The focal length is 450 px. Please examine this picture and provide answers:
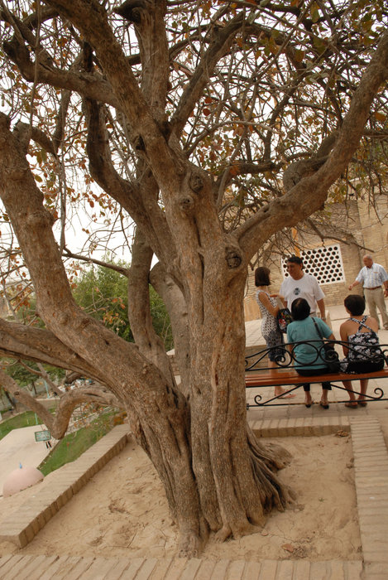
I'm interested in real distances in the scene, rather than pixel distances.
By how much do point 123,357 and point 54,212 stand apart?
2.25 meters

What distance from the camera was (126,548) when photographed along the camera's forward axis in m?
3.18

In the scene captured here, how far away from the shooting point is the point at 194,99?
3979 millimetres

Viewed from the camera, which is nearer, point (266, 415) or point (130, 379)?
point (130, 379)

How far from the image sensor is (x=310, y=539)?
2.89 metres

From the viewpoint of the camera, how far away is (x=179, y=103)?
398cm

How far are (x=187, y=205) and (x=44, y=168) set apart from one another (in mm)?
3509

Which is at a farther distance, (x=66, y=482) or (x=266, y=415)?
(x=266, y=415)

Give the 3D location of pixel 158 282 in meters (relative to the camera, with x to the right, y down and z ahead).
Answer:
(-0.39, -0.08, 4.86)

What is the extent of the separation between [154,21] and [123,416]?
4.42m

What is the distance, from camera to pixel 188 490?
10.6ft

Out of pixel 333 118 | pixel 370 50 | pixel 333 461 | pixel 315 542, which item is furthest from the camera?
pixel 333 118

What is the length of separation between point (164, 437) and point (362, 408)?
2.73 m

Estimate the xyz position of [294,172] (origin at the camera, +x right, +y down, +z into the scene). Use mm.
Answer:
(819, -950, 3617)

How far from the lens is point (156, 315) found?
2170 cm

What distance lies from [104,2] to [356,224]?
16215 millimetres

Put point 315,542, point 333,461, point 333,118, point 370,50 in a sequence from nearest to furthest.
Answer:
point 315,542
point 333,461
point 370,50
point 333,118

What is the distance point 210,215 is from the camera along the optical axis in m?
3.25

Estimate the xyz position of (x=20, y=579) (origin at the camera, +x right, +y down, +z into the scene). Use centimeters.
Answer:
(-111, 185, 285)

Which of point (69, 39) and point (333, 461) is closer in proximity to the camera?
point (333, 461)

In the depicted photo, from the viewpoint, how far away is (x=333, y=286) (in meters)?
18.7

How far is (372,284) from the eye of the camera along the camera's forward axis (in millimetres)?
8953

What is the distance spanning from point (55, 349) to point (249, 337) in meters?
7.60
